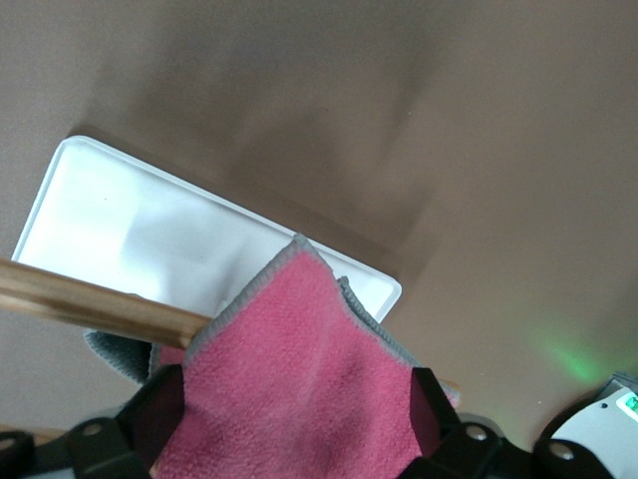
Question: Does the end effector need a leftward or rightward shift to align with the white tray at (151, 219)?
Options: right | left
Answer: left

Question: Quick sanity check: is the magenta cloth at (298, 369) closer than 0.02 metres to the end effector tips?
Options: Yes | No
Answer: Yes

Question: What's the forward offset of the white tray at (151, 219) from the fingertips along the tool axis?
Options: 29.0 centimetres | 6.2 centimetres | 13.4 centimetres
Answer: 6.2 centimetres

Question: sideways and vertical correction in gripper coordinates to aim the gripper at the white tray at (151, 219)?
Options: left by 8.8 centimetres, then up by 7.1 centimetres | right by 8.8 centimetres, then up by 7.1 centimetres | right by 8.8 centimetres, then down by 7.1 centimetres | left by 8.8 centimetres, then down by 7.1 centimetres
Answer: left by 8.8 centimetres, then up by 7.1 centimetres

